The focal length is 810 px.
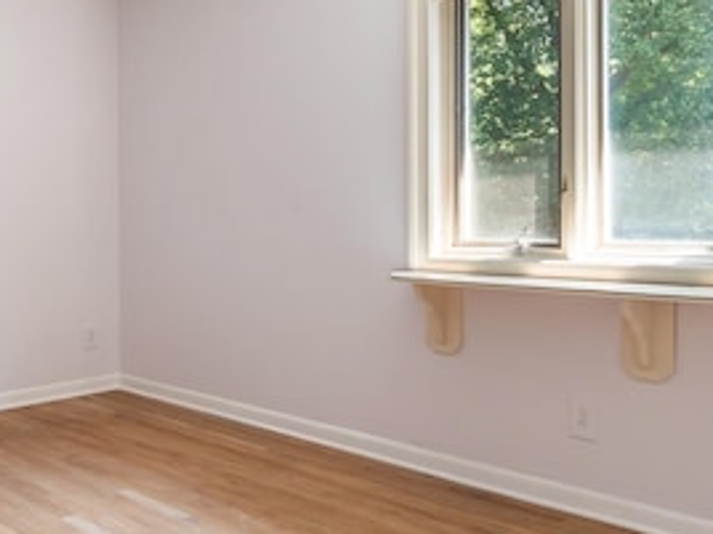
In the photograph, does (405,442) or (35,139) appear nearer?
(405,442)

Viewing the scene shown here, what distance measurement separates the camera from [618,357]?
9.86ft

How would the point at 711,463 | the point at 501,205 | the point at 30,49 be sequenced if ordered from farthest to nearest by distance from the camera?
the point at 30,49, the point at 501,205, the point at 711,463

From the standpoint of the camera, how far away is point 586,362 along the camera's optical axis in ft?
10.1

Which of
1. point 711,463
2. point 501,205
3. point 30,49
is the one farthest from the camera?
point 30,49

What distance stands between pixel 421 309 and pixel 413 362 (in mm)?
228

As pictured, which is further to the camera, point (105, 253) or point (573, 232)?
point (105, 253)

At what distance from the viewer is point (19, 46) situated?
4147 mm

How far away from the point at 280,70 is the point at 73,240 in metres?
1.64

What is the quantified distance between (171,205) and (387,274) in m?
1.48

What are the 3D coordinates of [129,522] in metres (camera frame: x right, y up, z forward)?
(-0.80, -0.89, 2.77)

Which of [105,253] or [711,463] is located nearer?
[711,463]

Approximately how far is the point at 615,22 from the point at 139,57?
264 centimetres

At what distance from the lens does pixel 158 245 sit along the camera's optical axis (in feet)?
14.8

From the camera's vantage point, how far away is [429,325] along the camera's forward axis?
341 cm

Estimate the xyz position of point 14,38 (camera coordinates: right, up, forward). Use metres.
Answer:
(-1.87, 1.26, 4.12)

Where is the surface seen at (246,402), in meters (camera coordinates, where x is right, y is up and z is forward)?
(-0.58, -0.68, 4.12)

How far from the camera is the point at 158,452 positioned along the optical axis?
3555 millimetres

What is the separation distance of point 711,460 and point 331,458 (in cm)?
144

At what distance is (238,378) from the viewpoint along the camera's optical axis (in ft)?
13.6

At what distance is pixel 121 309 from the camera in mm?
4758

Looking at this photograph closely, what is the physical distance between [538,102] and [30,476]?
8.15 feet

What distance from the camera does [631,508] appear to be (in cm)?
301
